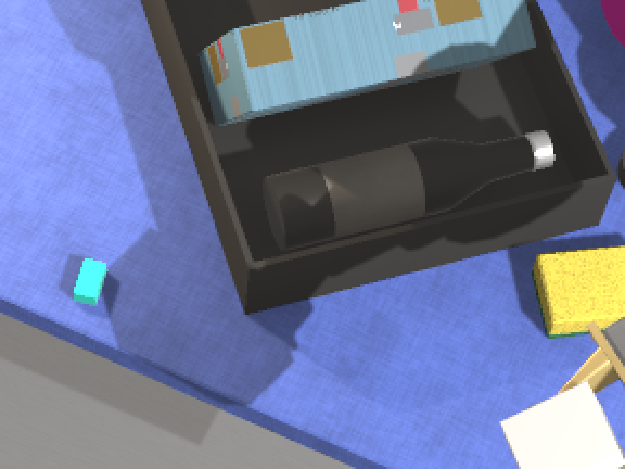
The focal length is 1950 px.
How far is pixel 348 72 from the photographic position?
4.763ft

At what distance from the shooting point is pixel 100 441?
2360mm

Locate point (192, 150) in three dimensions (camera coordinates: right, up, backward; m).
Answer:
(-0.097, 0.068, -1.583)

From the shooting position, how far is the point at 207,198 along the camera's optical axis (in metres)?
1.56

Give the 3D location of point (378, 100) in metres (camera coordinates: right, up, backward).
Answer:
(0.055, 0.111, -1.624)

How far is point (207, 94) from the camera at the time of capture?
5.299 feet

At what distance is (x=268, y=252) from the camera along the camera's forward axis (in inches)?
60.90

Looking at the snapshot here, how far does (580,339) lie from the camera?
1531 mm

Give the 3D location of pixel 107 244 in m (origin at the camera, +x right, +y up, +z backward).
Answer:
(-0.161, -0.008, -1.544)

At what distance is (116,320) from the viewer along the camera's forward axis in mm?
1513

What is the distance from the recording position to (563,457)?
1.16m

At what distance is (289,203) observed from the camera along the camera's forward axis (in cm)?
150.2
